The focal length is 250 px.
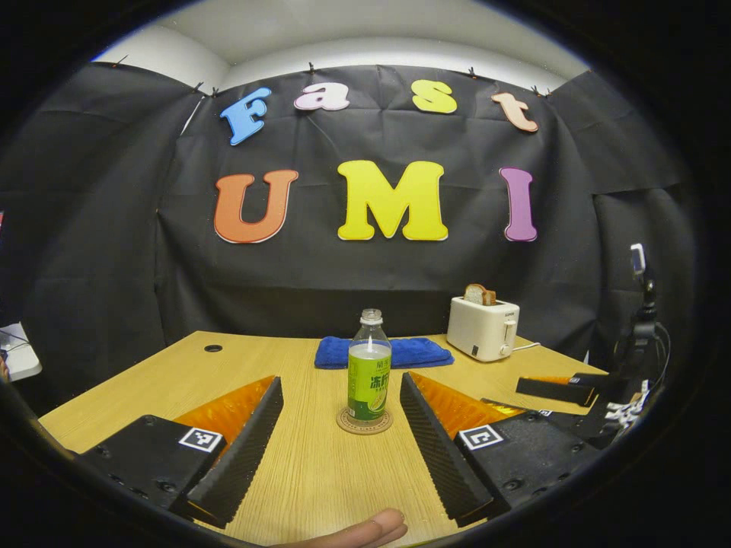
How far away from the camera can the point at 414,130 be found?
2.341ft

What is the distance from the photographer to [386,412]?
0.321 m

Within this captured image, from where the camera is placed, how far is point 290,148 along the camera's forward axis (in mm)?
723

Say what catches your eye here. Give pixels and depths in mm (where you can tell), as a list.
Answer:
- tripod [640,320]
- clear water bottle [369,377]
- round coaster [364,429]: 270 mm
- white toaster [483,327]: 528 mm

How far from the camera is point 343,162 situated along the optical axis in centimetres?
70.1

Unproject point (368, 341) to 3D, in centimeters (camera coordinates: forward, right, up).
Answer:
(29.3, 0.6, -9.5)

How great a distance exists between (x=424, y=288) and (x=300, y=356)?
0.404m

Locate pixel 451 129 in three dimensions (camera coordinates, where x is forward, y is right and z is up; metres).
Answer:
(0.724, 0.342, 0.610)

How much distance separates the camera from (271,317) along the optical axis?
0.687 meters

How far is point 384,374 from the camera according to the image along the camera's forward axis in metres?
0.288

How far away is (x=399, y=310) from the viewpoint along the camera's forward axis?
704 mm

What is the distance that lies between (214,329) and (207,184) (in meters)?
0.591

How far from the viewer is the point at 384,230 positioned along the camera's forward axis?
2.261 ft

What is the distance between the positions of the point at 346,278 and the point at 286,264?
182 mm

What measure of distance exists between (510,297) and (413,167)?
1.877 feet
